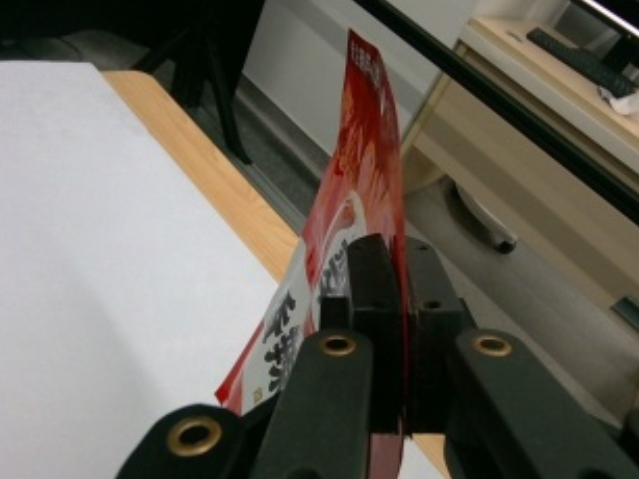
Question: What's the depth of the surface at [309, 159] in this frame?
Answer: 176.2cm

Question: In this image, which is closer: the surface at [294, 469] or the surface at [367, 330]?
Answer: The surface at [294, 469]

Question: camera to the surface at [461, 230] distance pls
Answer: 182.9cm

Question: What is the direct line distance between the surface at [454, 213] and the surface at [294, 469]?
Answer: 194.0cm

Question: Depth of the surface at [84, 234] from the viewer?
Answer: 43.9cm

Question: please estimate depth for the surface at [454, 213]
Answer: 189.5cm

